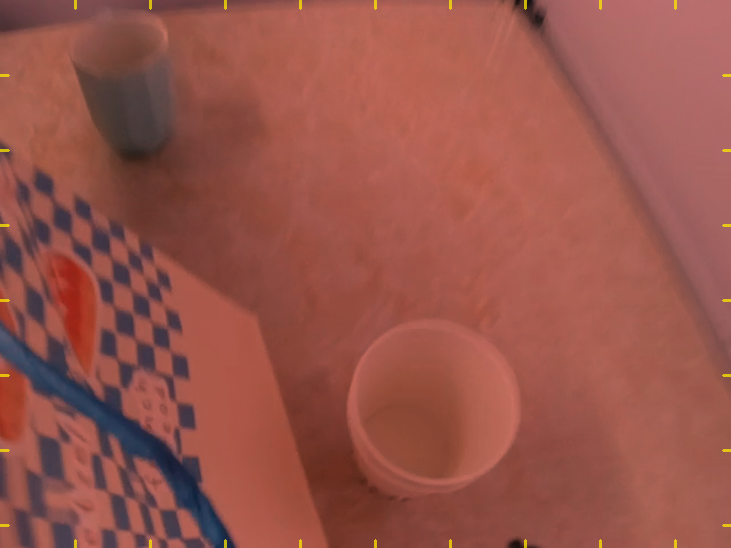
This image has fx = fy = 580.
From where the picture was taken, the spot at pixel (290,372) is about 42 centimeters away.
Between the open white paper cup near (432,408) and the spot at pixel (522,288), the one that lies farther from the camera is the spot at pixel (522,288).
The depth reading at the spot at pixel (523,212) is 53 centimeters.
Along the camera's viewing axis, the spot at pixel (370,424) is 41 centimeters out.
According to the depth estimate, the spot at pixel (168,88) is 48 centimeters from the camera.
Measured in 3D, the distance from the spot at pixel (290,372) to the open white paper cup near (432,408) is 11 centimeters.
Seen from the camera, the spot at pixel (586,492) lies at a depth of 40 centimeters.
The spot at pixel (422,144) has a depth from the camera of 56 centimeters.
